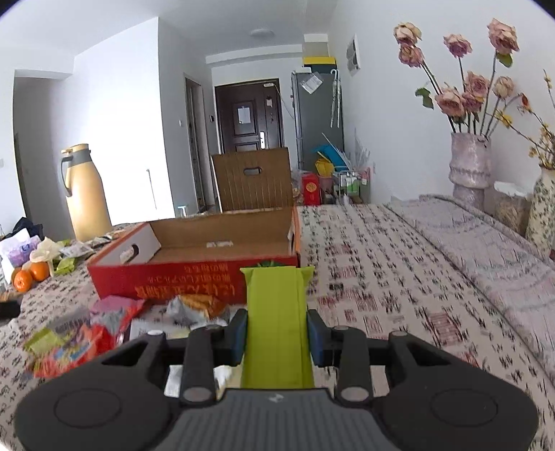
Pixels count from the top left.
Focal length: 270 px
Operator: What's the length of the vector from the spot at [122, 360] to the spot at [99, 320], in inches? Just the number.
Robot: 8.8
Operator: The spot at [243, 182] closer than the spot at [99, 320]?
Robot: No
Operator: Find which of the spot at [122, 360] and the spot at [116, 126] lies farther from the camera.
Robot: spot at [116, 126]
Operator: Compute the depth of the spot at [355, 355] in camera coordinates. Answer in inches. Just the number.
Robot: 2.8
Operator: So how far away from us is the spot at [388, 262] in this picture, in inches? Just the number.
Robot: 16.6
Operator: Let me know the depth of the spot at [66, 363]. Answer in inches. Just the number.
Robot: 5.9
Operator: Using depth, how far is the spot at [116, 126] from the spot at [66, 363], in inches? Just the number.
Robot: 127.0
